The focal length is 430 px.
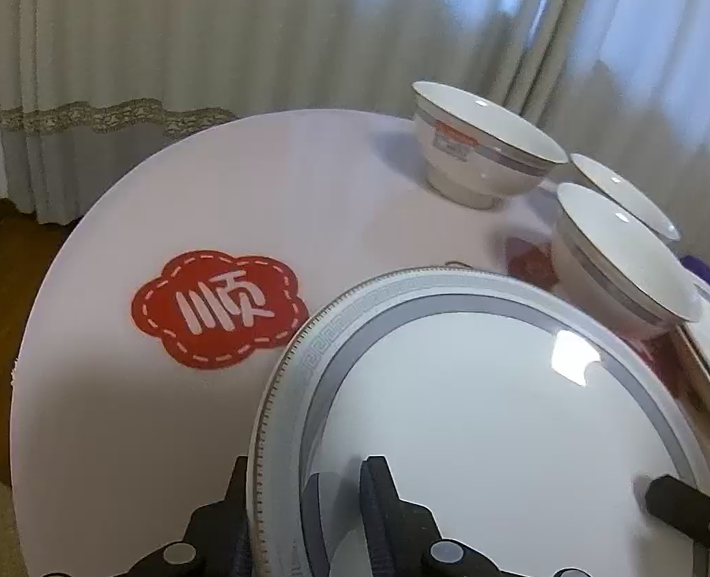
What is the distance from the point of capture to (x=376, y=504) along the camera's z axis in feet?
0.295

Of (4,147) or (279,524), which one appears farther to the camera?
(4,147)

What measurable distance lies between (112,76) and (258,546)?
1160mm

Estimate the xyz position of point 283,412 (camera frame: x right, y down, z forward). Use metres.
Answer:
(-0.019, 0.033, 0.113)

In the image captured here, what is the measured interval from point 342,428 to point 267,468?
4.3 centimetres

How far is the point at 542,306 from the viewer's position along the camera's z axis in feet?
0.650

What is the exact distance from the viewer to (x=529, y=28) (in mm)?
805

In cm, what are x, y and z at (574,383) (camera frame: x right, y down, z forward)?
(10.9, 4.2, 19.2)

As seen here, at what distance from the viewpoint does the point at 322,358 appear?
0.135 meters

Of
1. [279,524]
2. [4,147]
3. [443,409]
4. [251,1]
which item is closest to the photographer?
[279,524]

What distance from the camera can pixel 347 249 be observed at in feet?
0.855

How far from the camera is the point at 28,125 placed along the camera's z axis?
2.962ft

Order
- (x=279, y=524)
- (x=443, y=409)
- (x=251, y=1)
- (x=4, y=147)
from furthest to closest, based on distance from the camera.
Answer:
(x=4, y=147)
(x=251, y=1)
(x=443, y=409)
(x=279, y=524)

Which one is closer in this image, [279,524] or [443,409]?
[279,524]

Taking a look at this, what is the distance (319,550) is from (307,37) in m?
1.022

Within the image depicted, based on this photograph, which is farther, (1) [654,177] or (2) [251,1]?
(1) [654,177]

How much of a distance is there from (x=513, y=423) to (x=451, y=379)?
0.035 metres

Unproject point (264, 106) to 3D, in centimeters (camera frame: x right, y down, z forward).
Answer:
(-20.5, -44.9, 98.5)

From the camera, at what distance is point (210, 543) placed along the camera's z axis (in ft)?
0.238

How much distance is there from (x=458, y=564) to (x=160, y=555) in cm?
5.7

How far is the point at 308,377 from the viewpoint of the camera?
12.7 cm

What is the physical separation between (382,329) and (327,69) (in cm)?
93.7

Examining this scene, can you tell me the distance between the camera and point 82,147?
0.974 meters
